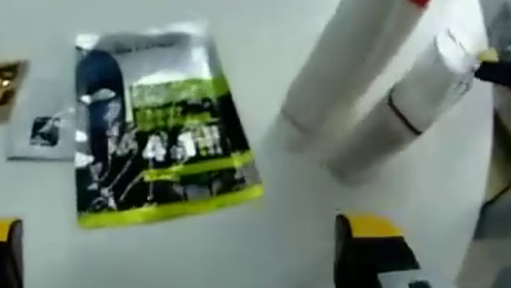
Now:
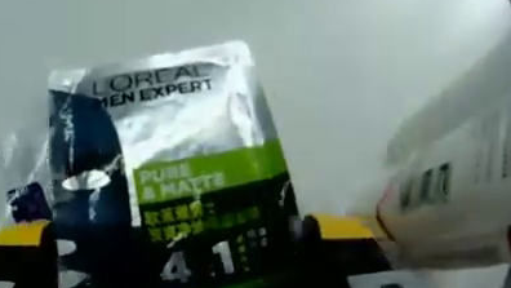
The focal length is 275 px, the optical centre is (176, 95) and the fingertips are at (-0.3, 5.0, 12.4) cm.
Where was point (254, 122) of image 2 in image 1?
[209, 65]
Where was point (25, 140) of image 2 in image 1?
[57, 78]
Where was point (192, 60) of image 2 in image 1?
[170, 30]
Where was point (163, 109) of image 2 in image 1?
[150, 56]
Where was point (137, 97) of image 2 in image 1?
[133, 49]
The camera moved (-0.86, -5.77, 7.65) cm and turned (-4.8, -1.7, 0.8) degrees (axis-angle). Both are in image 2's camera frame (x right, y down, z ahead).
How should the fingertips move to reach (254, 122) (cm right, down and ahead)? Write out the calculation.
In image 1: (209, 65)
Lens distortion: small
Without the rotation = (209, 65) rotated by (4.8, 1.7, -0.8) degrees = (217, 41)
Parallax in y = 41 - 122 = -81 px
Pixels from centre = 41 - 95 = -54 px
Depth = (focal length * move down - pixels from centre * move ahead) / parallax = (275 * (-5.77) - (-54) * 7.65) / (-81) = (-1586.75 - (-413.1)) / (-81) = -1173.65 / (-81) = 14.5 cm
Right of the camera ~ 4.3 cm
Down from the camera ~ 1.4 cm
From the fingertips = (right, down, depth) - fingertips = (4.3, 1.4, 14.5) - (-0.3, 5.0, 12.4) = (4.6, -3.6, 2.1) cm
Between the fingers? no
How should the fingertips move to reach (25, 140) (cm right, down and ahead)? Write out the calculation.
In image 1: (57, 78)
Lens distortion: too large to triangulate
Depth by eye ~ 13.8 cm
Right of the camera ~ -8.6 cm
Down from the camera ~ 2.5 cm
From the fingertips = (right, down, depth) - fingertips = (-8.6, 2.5, 13.8) - (-0.3, 5.0, 12.4) = (-8.3, -2.5, 1.4) cm
Between the fingers? no
